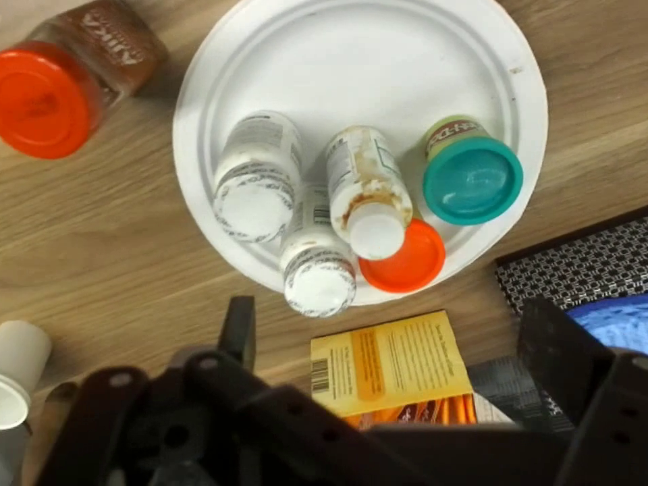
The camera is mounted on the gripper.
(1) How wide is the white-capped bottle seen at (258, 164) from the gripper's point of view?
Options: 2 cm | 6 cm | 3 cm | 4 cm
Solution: 4 cm
